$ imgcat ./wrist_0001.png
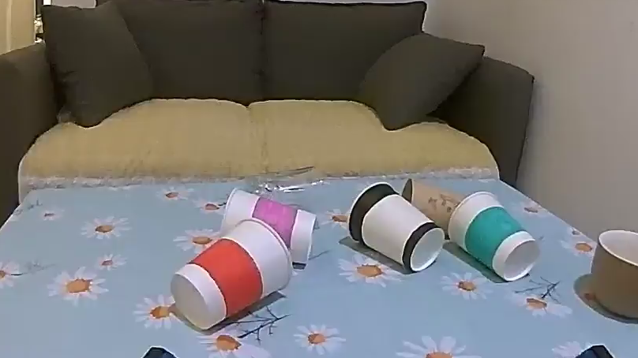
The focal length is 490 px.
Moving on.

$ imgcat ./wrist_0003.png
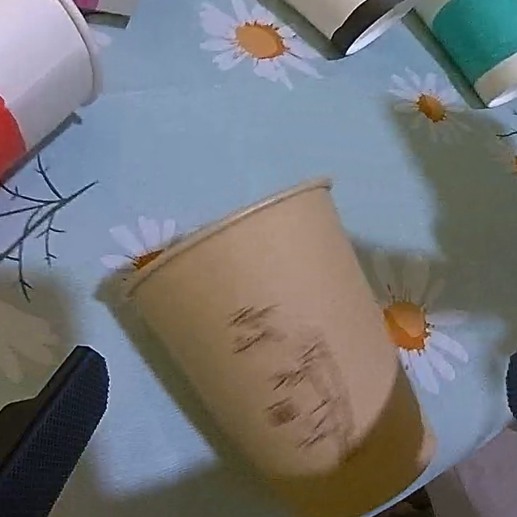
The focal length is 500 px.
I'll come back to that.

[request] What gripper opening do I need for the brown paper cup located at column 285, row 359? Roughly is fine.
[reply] 57 millimeters.
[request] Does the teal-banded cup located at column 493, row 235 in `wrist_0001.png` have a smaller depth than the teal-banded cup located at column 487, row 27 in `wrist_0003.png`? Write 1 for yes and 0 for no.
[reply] 0
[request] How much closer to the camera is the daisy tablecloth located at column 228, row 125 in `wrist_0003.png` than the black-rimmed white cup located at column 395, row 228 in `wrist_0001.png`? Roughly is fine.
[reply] 306 millimeters.
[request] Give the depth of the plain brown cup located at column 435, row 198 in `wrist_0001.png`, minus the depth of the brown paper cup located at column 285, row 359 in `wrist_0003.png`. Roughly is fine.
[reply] 467 millimeters.
